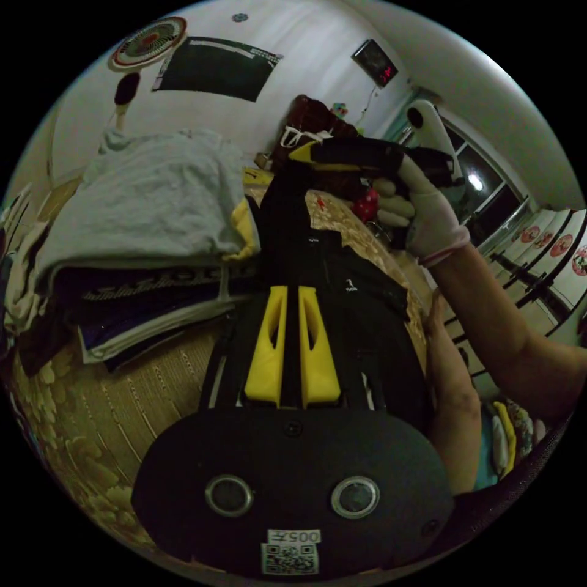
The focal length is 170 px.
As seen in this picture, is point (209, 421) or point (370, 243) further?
point (370, 243)

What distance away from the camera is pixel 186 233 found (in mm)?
172

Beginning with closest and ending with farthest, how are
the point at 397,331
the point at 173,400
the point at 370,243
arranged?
the point at 173,400 < the point at 397,331 < the point at 370,243

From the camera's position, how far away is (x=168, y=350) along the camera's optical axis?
0.280 metres

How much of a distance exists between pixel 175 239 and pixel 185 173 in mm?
110

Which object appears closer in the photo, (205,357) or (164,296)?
(164,296)

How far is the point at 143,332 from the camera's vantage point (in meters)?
0.208

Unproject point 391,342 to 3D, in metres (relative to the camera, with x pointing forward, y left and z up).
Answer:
(0.593, -0.370, -0.164)

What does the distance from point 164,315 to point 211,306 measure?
0.083 metres

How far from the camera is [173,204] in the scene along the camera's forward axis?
16.7 cm

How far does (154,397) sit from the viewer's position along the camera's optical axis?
0.223 m

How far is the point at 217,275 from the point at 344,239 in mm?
748

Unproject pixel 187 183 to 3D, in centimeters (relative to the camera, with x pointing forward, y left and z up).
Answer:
(17.9, 14.9, 16.2)

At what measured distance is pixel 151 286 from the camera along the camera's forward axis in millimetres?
187

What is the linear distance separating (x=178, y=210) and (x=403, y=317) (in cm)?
88.8

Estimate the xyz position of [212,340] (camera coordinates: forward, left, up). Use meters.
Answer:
(0.334, 0.173, -0.085)

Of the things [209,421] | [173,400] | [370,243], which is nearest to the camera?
[209,421]

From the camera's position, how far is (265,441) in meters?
0.043

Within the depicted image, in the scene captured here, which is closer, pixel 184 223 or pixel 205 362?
pixel 184 223

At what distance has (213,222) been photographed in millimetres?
191

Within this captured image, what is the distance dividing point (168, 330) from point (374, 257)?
3.215ft

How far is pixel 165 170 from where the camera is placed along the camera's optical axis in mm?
160

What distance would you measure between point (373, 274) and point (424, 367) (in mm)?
522
